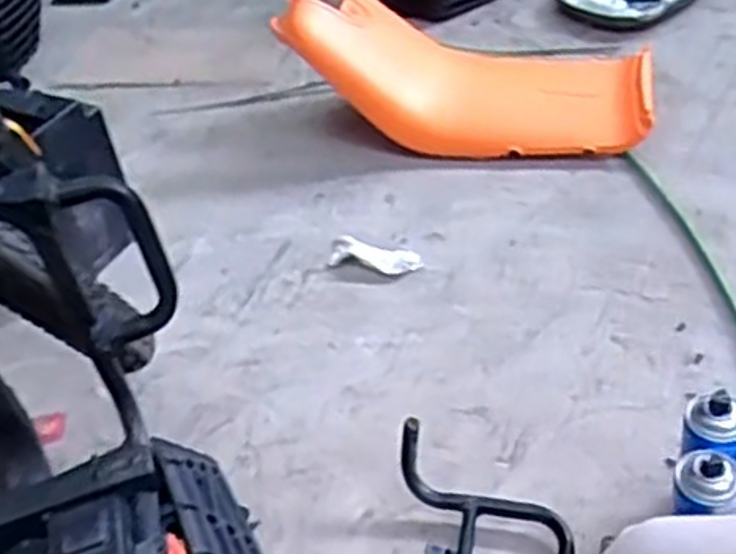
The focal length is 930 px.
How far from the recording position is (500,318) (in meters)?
1.260

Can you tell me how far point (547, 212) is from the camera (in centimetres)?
137.7

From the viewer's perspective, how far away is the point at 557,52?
1.600 meters

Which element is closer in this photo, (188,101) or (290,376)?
(290,376)

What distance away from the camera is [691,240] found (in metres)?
1.293

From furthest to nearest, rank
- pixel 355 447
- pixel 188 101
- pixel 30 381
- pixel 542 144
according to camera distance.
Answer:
pixel 188 101
pixel 542 144
pixel 30 381
pixel 355 447

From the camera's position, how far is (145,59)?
1843 mm

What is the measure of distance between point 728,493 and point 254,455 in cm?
55.5

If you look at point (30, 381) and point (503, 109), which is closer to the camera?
point (30, 381)

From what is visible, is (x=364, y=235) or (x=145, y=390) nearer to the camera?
(x=145, y=390)

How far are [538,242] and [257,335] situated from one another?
419mm

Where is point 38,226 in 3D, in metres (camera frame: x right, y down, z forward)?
(-0.241, -0.037, 0.693)

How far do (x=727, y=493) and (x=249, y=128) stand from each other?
103.4cm

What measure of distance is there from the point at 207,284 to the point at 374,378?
1.028 ft

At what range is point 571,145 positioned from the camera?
141.8 centimetres

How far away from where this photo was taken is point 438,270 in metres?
1.332

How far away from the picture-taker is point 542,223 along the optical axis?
135.6cm

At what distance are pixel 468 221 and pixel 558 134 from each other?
0.669 feet

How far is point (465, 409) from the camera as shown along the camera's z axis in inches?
45.92

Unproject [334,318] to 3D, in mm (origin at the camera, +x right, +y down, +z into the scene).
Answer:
(-45, 56, 1294)

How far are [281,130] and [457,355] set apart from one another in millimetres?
581

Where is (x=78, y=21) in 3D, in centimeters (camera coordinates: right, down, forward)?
(-59.0, -52.1, 190.6)

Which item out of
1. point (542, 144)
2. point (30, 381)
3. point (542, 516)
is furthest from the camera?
point (542, 144)
